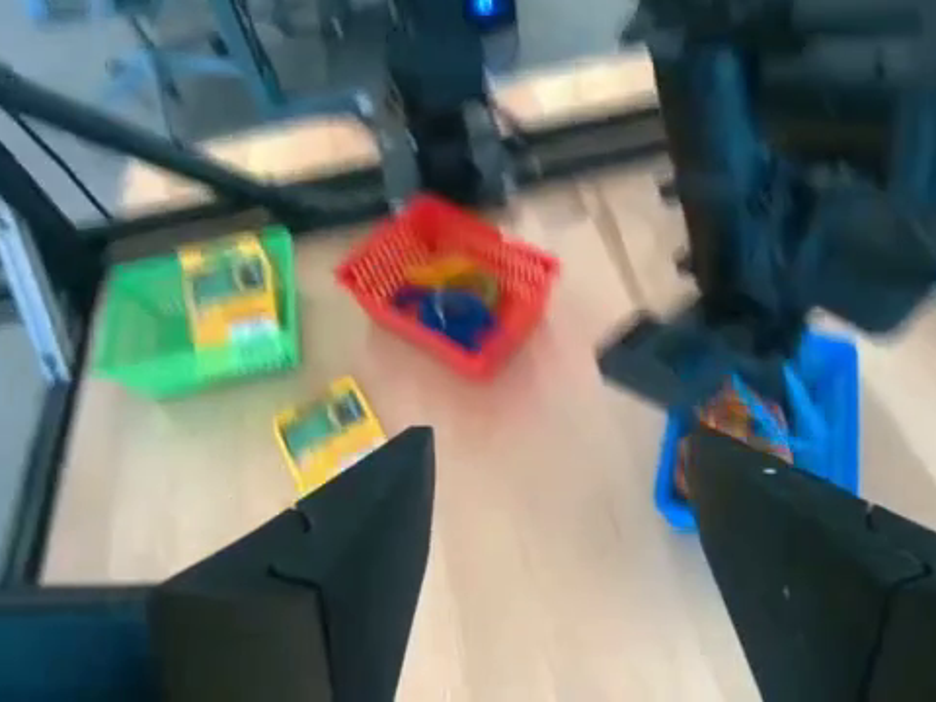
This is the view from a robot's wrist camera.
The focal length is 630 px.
To drag the green tray at (151, 361) toward the centre of the photo, which way should it be pulled, right or left?
right
To push the green tray at (151, 361) off the nearer of the photo's left and right edges, which side of it do I poke, left or right?
right
Which side of the photo is the small blue plastic tray at (821, 377) not on, left or right?
left
To slip past the small blue plastic tray at (821, 377) without contact, should the gripper travel along the right or left part of the frame?
left
